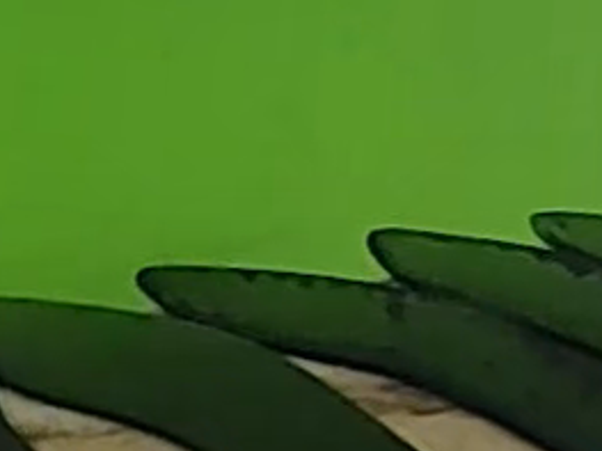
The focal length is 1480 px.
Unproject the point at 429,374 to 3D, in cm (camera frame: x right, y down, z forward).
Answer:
(3.6, 4.2, 41.7)

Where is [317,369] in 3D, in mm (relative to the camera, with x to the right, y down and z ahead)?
(4, 41, 419)

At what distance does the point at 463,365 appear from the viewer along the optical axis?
42.3cm

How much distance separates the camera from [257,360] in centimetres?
42.3

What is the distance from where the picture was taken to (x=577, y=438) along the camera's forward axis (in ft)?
1.253

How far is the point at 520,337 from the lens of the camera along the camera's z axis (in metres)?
0.448

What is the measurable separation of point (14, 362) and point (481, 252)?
0.656 feet

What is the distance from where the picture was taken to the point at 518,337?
44.8 centimetres

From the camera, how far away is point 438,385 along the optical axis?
40.9 centimetres

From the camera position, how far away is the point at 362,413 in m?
0.388

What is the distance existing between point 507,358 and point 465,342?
0.015 meters

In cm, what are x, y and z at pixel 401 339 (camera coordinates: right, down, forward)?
(3.0, 3.4, 44.3)

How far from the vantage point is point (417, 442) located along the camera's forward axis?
1.225 ft

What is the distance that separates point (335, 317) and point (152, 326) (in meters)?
0.057

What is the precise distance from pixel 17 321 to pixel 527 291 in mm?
177

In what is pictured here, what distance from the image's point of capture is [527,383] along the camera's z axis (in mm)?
413

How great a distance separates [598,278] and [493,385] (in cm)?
12.2

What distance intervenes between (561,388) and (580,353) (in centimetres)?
2.9
